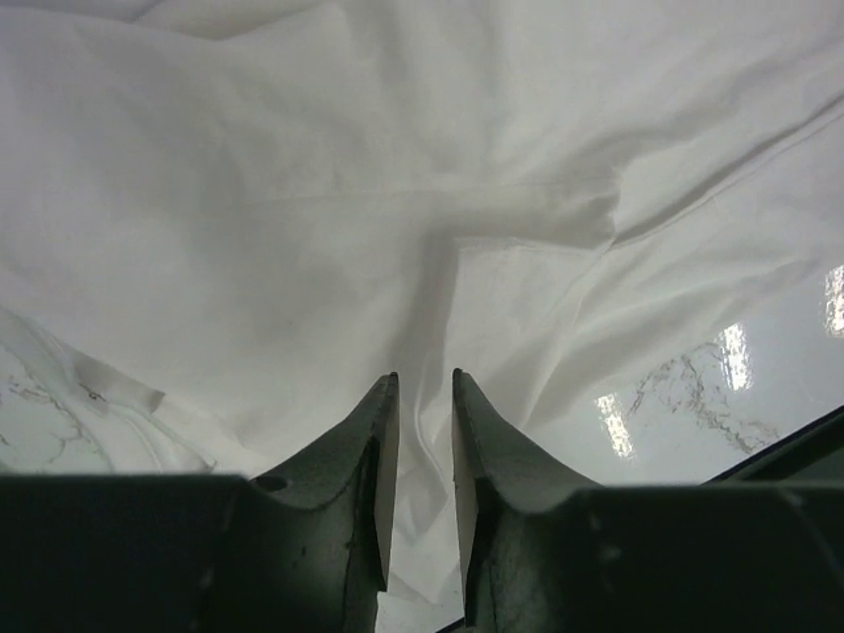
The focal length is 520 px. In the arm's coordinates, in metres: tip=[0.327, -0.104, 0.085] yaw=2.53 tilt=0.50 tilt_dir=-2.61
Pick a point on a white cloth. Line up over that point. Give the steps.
White cloth: pixel (273, 203)
Where the gripper would land: (386, 290)
Error right in the picture ≈ -0.040 m
Error up in the picture ≈ 0.039 m
Picture right, in the arm's axes = (cos(yaw), sin(yaw)) = (cos(2.53), sin(2.53)) = (-0.819, 0.574)
Picture up, in the arm's axes = (-sin(yaw), cos(yaw)) = (-0.574, -0.819)
Move = error right × picture right + error up × picture up = -0.040 × (-0.819, 0.574) + 0.039 × (-0.574, -0.819) = (0.010, -0.055) m
Goal = tip + move = (0.327, -0.104) + (0.010, -0.055) = (0.337, -0.159) m
Length of the move = √(0.010² + (-0.055)²) = 0.056 m
Lined up already (within 0.02 m)? 0.056 ≥ 0.02, so no
